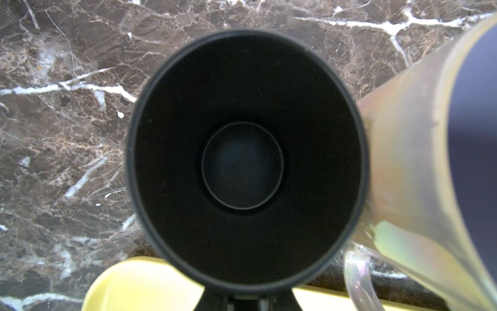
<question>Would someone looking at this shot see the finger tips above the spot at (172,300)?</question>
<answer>Yes.</answer>
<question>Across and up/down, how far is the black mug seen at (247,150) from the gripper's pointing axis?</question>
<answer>You'd move 0.1 centimeters to the right and 2.7 centimeters up.</answer>
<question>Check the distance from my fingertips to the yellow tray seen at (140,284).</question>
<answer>I'd put it at 10.1 centimeters.</answer>
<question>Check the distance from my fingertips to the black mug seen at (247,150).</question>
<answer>I'd put it at 6.9 centimeters.</answer>
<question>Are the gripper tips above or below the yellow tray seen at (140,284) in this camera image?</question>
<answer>In the camera image, the gripper tips are above the yellow tray seen at (140,284).</answer>
